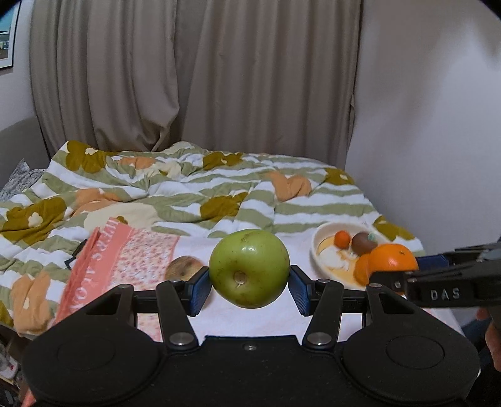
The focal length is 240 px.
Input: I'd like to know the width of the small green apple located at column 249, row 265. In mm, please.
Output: 47 mm.
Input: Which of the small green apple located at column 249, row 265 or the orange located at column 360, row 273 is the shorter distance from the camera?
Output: The small green apple.
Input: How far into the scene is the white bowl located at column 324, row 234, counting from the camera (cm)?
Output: 47.7 cm.
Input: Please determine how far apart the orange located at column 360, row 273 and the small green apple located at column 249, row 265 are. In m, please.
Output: 0.322 m.
